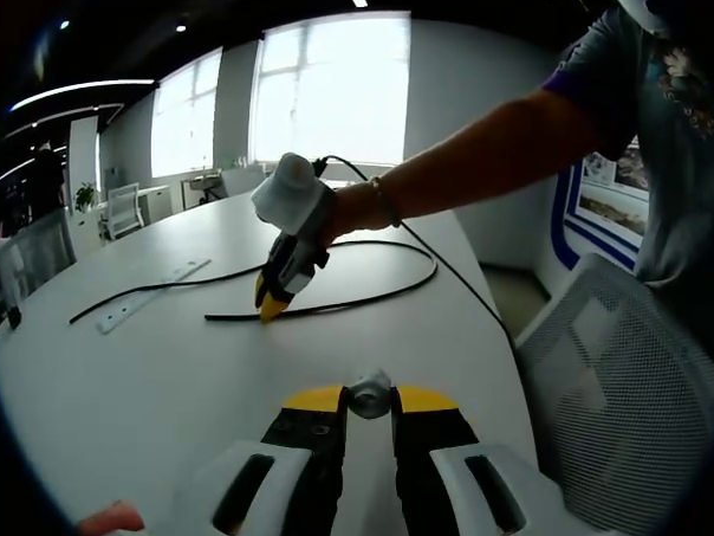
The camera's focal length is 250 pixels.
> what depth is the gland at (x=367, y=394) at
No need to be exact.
11 centimetres
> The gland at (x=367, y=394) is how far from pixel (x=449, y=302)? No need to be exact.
31 centimetres
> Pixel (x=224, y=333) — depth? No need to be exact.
29 centimetres
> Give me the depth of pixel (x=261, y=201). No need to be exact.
22 centimetres
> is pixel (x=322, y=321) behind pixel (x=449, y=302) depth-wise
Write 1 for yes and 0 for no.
0
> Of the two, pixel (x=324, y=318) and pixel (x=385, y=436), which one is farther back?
Pixel (x=324, y=318)
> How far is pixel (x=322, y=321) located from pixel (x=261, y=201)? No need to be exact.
18 centimetres
